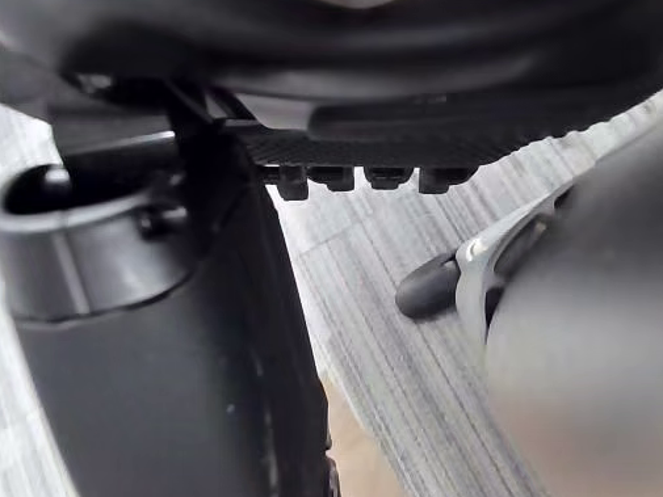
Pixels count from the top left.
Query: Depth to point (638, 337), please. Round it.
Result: I'd estimate 12cm.
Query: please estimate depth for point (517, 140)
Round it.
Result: About 7cm from the camera.
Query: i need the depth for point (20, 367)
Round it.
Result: 69cm from the camera.
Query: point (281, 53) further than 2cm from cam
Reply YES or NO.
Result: YES
